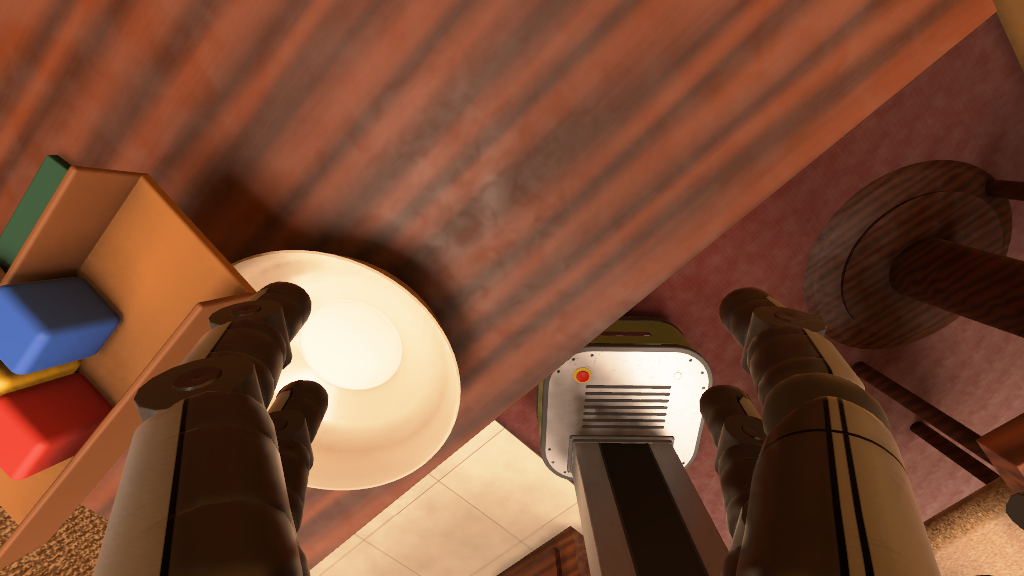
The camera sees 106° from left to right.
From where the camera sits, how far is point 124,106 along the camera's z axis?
354mm

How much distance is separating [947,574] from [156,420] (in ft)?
5.077

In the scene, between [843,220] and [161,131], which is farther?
[843,220]

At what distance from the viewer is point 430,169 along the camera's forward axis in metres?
0.374

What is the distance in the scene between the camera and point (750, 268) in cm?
119.7

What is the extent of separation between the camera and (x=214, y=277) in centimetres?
27.9

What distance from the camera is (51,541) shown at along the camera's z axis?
2.146 feet

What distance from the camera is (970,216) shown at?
1.093 metres

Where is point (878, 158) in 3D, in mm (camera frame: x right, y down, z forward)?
(1018, -360, 1085)

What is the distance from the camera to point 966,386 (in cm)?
134.9

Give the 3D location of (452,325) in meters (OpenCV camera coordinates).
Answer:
(-0.066, 0.041, 0.432)

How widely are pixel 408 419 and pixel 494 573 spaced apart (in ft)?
5.281

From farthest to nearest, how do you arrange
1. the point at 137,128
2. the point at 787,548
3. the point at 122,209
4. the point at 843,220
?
the point at 843,220, the point at 137,128, the point at 122,209, the point at 787,548

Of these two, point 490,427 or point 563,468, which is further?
point 490,427

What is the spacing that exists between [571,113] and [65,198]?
0.370 m

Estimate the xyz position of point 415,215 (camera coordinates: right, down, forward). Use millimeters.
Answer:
(-96, -72, 389)

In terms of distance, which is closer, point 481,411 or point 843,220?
point 481,411

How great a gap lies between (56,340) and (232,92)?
0.235 meters

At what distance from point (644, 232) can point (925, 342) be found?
1.538 m

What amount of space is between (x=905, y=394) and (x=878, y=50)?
1278 millimetres

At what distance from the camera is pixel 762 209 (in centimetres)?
113.4

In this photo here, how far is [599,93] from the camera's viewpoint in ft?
1.152

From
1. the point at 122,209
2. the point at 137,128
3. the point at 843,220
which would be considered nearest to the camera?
the point at 122,209
